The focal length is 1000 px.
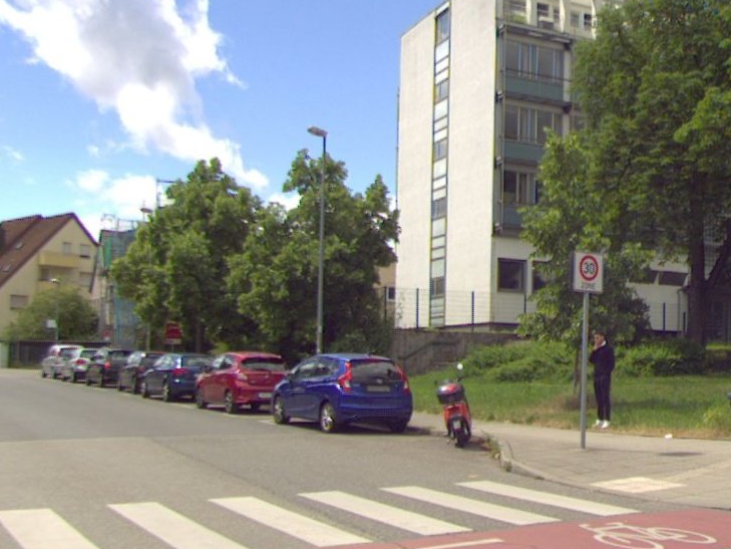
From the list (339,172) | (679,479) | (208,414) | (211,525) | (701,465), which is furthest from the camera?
(339,172)

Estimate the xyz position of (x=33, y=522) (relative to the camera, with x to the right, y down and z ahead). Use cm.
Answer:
(-286, 210, 928)

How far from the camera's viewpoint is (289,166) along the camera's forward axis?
44.4 metres

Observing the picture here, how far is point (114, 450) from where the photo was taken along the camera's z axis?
51.0 feet

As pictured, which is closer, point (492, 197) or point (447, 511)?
point (447, 511)

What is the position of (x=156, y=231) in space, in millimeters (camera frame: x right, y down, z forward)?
(-9390, -1835, 49088)

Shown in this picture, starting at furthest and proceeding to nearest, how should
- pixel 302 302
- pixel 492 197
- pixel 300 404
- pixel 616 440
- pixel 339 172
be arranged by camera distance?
pixel 492 197 > pixel 339 172 > pixel 302 302 > pixel 300 404 > pixel 616 440

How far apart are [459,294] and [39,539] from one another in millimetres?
42041

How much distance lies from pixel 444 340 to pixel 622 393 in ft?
60.8

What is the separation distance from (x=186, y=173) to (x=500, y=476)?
39089 millimetres

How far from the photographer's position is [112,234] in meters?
73.6

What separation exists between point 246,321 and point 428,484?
1447 inches

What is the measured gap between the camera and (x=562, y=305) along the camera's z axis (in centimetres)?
2130

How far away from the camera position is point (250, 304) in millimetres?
40530

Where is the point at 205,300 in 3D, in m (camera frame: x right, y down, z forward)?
(-7.13, 1.22, 47.82)

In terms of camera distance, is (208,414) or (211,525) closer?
(211,525)

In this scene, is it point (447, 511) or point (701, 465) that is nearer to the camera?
point (447, 511)

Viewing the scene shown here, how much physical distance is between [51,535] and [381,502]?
314 cm

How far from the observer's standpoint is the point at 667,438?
1562 centimetres

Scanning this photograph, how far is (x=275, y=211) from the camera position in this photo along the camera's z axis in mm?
43094

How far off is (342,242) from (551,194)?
19.0 metres

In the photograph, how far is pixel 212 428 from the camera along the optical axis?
64.5 feet

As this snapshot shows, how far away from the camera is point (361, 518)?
9309mm
